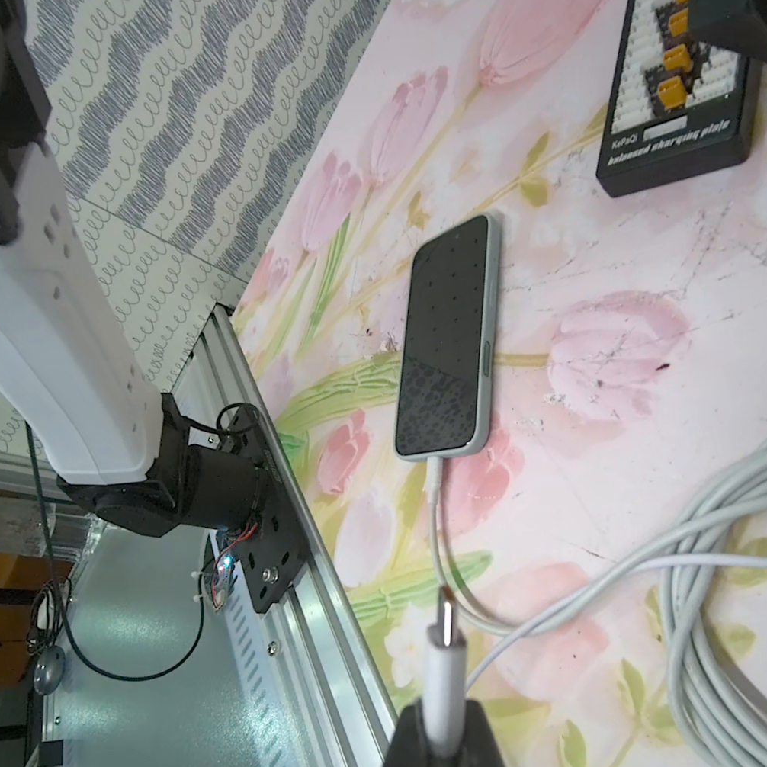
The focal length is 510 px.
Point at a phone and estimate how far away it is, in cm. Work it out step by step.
Pixel: (445, 385)
Edge pixels: (439, 456), (459, 224)
Apparent size = √((459 − 439)² + (456 − 224)²) = 233 px
True size ≈ 15.0 cm
Distance from the camera = focal length × true size / apparent size = 510 × 15.0 / 233 = 32.8 cm
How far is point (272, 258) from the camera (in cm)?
58.0
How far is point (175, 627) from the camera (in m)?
0.515
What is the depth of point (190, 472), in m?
0.409
